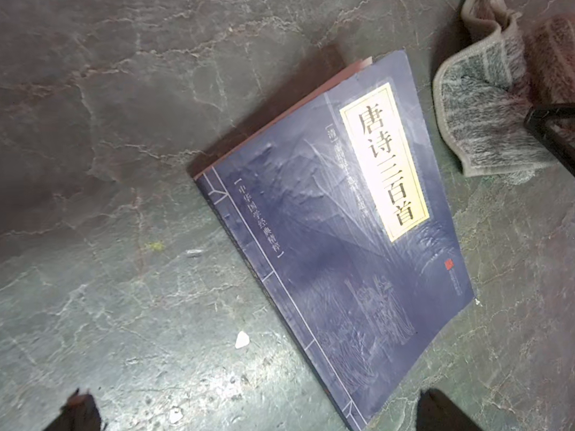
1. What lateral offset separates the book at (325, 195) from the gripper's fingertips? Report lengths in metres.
right by 0.040m
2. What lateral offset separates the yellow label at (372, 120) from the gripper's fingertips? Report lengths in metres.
right by 0.068m
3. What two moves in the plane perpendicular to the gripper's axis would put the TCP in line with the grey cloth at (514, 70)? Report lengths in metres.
right by 0.196m and up by 0.050m
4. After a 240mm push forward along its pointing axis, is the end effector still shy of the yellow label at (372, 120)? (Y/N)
N
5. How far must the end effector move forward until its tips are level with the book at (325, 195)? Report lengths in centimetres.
13.5cm
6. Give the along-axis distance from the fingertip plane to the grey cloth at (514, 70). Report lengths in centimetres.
22.7cm
